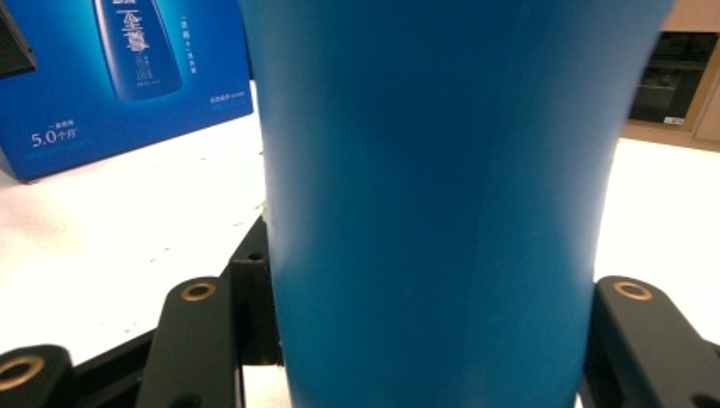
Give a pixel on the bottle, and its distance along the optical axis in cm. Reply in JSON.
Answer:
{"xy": [442, 170], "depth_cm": 4.4}

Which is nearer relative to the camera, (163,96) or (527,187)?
(527,187)

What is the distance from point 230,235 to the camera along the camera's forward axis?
0.747 feet

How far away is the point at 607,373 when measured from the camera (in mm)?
68

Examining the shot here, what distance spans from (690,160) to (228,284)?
41.6cm

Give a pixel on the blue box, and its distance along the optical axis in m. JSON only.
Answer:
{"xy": [128, 77], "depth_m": 0.342}

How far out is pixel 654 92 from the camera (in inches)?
73.33

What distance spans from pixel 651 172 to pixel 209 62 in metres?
0.441

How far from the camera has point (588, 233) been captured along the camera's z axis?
5.4 centimetres

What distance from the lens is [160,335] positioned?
63 mm

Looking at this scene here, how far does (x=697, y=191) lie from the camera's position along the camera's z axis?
0.900 feet

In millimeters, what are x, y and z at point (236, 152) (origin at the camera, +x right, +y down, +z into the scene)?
(-116, -50, 351)

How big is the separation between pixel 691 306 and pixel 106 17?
0.452 meters

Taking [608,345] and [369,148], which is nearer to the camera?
[369,148]

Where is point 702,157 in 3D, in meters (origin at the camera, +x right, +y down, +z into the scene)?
(0.314, -0.043, 0.334)

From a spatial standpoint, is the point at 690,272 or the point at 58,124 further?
the point at 58,124

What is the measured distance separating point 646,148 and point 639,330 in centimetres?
38.5

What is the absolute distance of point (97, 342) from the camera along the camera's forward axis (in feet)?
0.520

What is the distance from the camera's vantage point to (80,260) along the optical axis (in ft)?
0.688
